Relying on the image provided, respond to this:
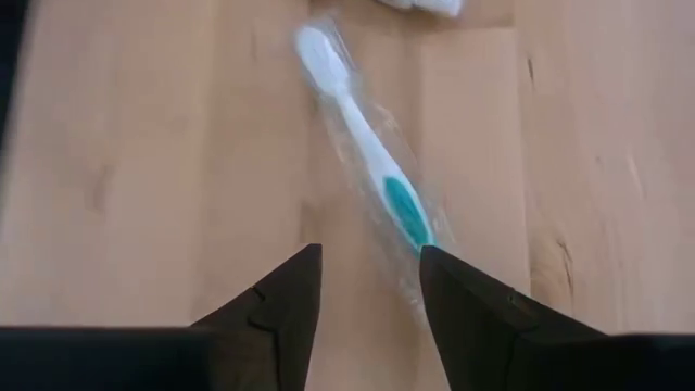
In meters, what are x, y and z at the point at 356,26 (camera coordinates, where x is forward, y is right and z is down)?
(0.162, 0.005, -0.078)

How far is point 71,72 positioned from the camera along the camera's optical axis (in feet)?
0.58

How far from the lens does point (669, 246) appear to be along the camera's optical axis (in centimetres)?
13.2

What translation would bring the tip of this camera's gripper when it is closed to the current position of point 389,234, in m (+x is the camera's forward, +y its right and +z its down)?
(0.034, 0.007, -0.004)

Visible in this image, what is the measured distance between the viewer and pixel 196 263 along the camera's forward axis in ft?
0.50

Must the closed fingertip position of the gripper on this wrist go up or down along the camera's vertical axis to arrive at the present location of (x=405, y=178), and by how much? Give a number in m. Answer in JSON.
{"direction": "up", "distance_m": 0.026}

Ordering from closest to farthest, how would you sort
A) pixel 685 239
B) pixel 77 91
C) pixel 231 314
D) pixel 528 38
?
pixel 231 314
pixel 685 239
pixel 528 38
pixel 77 91

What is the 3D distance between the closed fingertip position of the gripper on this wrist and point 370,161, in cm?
4.5

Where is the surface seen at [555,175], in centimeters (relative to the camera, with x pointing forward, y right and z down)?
(14.1, 8.4, -0.9)

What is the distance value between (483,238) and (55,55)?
22.5 cm

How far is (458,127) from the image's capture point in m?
0.15

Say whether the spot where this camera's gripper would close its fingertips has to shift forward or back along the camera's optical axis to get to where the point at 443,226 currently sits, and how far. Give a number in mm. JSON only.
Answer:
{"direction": "forward", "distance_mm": 33}

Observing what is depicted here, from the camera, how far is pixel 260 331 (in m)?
0.06

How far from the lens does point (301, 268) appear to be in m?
0.09

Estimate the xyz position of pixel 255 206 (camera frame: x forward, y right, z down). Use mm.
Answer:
(153, -39, 4)

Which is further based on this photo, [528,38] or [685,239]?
[528,38]

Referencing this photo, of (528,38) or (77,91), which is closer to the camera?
(528,38)

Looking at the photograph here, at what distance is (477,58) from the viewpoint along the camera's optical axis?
15.3 cm

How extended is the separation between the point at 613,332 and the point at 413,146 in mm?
102

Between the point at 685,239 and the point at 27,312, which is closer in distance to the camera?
the point at 685,239

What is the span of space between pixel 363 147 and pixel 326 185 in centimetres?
2.3

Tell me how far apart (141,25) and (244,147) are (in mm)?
88

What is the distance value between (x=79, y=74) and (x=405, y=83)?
0.16m

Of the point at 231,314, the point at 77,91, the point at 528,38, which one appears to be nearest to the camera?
the point at 231,314

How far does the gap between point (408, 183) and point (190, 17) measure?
13.5 centimetres

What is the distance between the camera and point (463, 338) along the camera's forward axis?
7.7 centimetres

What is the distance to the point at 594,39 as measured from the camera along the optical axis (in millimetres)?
148
